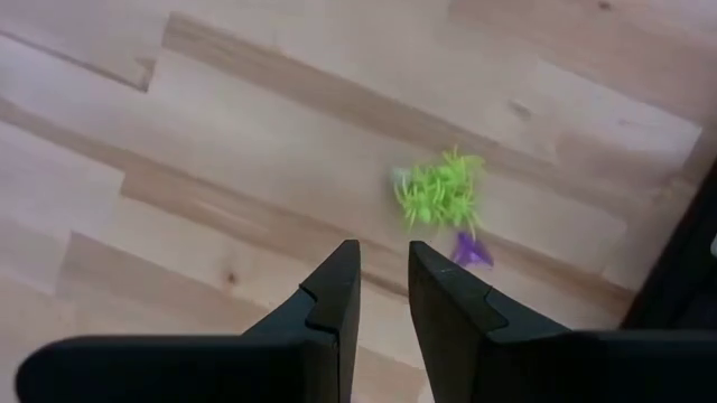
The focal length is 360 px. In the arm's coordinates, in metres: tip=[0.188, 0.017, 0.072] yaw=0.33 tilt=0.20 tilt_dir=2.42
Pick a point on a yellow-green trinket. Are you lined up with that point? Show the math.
Yellow-green trinket: pixel (440, 193)
Spot straight below the gripper: (393, 206)
Gap right in the image ≈ 0.024 m
Gap up in the image ≈ 0.008 m
Image right, in the arm's axes = (cos(yaw), sin(yaw)) = (cos(0.33), sin(0.33)) = (0.946, 0.324)
Image up, in the arm's axes = (-sin(yaw), cos(yaw)) = (-0.324, 0.946)
Move = gap right * image right + gap up * image up = 0.024 * (0.946, 0.324) + 0.008 * (-0.324, 0.946) = (0.020, 0.015) m
Goal = tip + move = (0.188, 0.017) + (0.020, 0.015) = (0.208, 0.032) m
Distance to move = sqrt(0.020^2 + 0.015^2) = 0.025 m
Lined up (within 0.02 m)? 0.025 >= 0.02, so no
